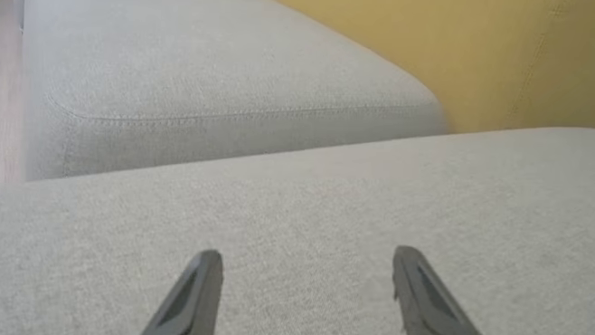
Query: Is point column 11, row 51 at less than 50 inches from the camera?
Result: nope
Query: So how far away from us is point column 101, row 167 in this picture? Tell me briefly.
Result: Estimated at 18.0 inches.
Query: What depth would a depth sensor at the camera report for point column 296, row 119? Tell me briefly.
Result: About 21.7 inches from the camera.
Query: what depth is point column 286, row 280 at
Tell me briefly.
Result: 8.0 inches or so.
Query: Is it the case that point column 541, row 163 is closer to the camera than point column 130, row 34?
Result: yep
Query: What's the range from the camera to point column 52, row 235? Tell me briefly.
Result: Somewhere near 8.6 inches.
